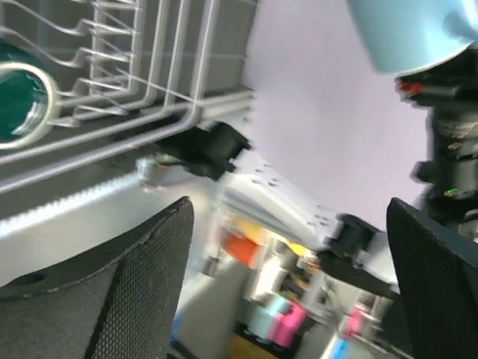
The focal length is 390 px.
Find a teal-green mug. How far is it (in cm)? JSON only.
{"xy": [21, 96], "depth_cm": 29.0}
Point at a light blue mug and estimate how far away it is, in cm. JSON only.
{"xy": [425, 1], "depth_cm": 23.7}
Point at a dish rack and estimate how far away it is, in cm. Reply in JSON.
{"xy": [123, 94], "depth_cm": 53.3}
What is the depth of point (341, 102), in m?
0.83
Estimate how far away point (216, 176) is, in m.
0.58
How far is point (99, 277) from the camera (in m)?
0.07
